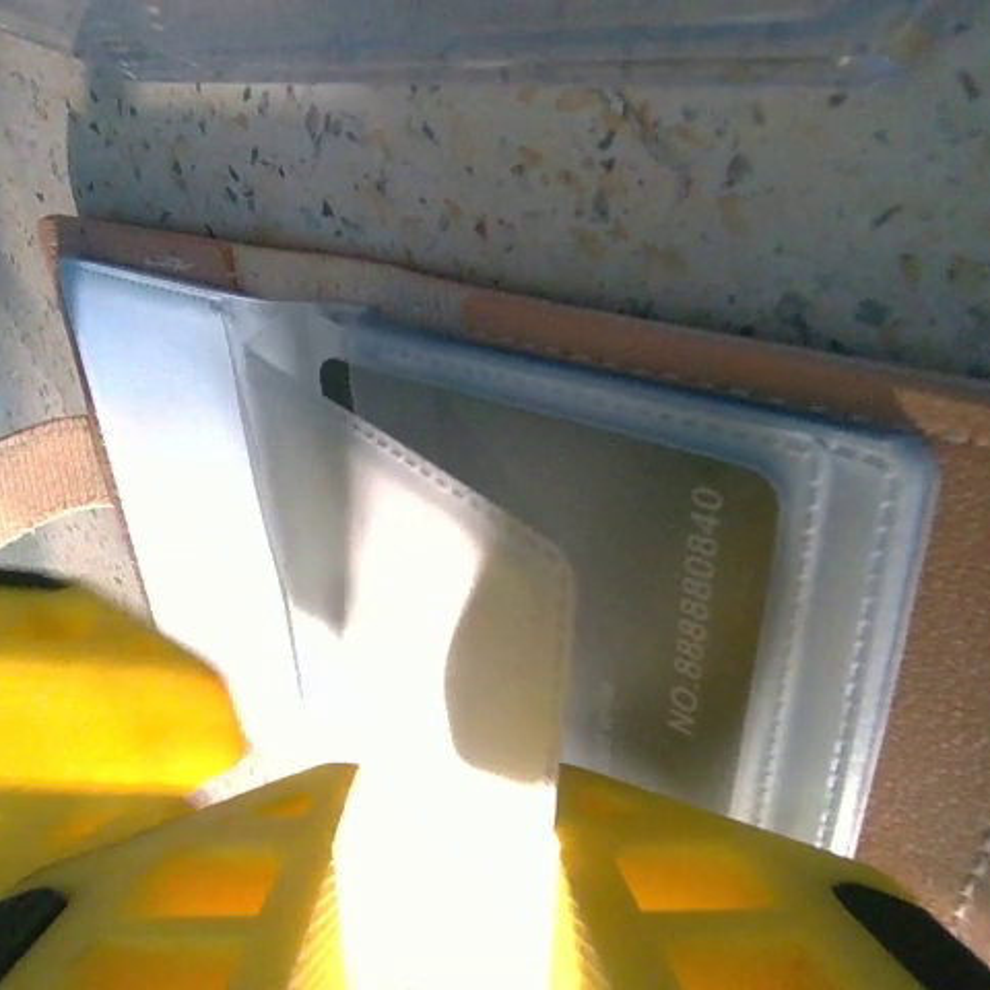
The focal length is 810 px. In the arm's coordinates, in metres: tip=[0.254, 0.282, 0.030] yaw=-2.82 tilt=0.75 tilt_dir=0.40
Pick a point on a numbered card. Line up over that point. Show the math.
Numbered card: at (677, 599)
Spot straight below the gripper: (511, 742)
Offset right in the picture ≈ 0.017 m
Offset up in the picture ≈ 0.029 m
Picture right, in the arm's axes = (cos(yaw), sin(yaw)) = (cos(-2.82), sin(-2.82)) = (-0.949, -0.316)
Picture up, in the arm's axes = (-sin(yaw), cos(yaw)) = (0.316, -0.949)
Move = offset right · picture right + offset up · picture up = 0.017 · (-0.949, -0.316) + 0.029 · (0.316, -0.949) = (-0.007, -0.033) m
New position = tip + move = (0.254, 0.282) + (-0.007, -0.033) = (0.247, 0.249) m
Distance to move = √((-0.007)² + (-0.033)²) = 0.034 m
Lined up before the move (within 0.02 m)? 0.034 ≥ 0.02, so no
